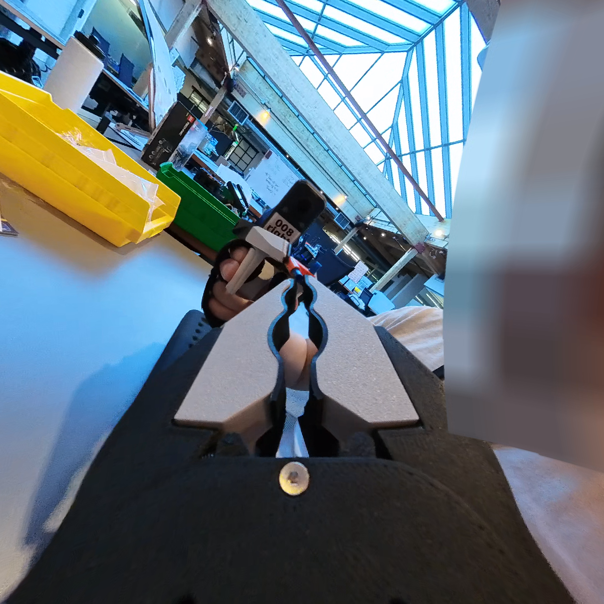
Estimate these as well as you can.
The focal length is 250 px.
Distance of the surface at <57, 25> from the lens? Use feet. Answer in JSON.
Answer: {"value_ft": 14.7}
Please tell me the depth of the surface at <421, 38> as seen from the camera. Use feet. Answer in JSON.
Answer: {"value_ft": 16.2}
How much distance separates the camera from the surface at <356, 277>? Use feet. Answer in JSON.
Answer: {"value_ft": 13.6}
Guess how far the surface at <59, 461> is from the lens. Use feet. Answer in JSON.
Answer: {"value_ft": 0.6}
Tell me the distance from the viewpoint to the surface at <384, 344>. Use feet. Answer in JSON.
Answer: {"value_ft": 0.3}
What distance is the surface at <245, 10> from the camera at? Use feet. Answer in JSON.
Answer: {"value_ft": 15.9}
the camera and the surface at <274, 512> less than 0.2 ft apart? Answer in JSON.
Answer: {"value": true}
